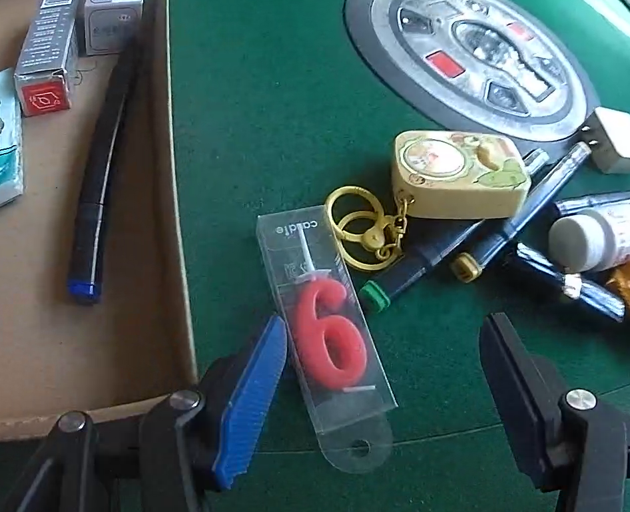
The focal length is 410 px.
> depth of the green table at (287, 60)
8.7 inches or so.
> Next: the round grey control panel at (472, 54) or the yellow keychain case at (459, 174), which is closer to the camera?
The closer one is the yellow keychain case.
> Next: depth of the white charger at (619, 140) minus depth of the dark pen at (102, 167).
2.5 inches, approximately.
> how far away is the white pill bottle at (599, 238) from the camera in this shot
Around 6.6 inches.
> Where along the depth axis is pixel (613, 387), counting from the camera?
Close to 6.5 inches.
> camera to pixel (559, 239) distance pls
7.1 inches.
